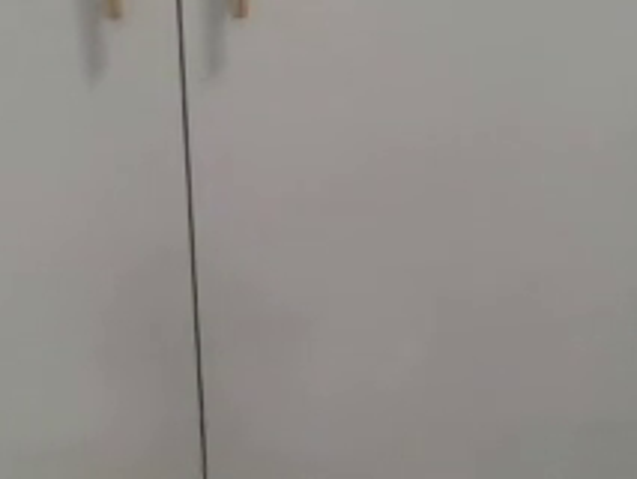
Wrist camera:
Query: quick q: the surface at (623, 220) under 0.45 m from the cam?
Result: No
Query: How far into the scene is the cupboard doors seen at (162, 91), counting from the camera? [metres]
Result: 0.702
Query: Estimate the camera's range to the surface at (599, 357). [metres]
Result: 0.844
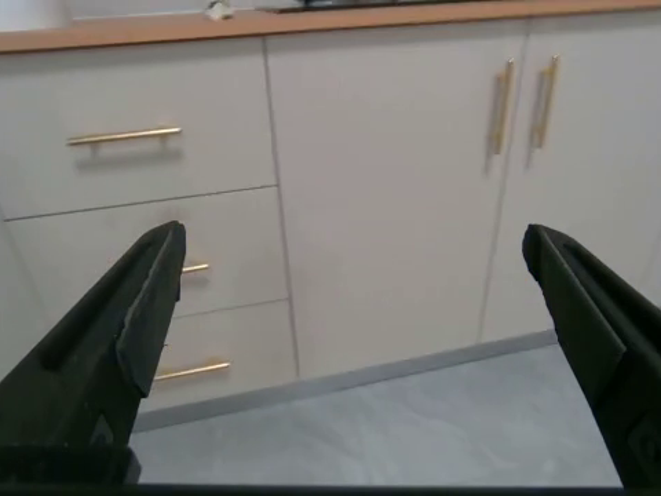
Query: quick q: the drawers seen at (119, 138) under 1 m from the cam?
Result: Yes
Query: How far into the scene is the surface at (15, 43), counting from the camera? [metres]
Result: 0.551
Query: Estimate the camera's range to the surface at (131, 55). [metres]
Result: 0.604
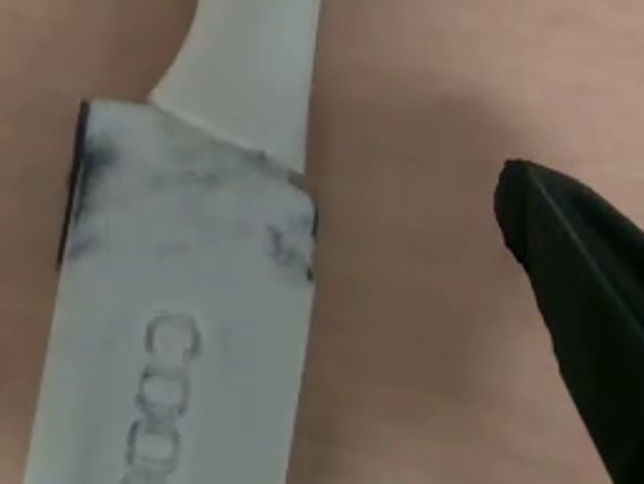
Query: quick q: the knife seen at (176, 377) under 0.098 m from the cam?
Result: No
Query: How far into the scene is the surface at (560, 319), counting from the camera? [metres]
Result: 0.120
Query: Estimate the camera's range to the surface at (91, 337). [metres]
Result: 0.134
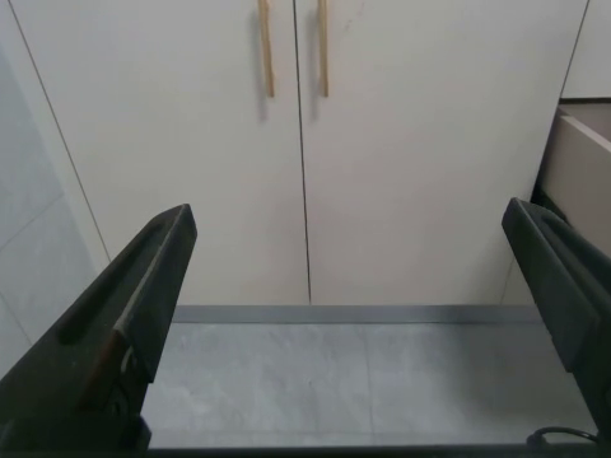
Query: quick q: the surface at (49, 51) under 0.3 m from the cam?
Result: No
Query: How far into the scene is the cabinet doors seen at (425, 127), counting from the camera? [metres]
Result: 0.682
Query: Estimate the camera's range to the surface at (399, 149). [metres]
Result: 0.706
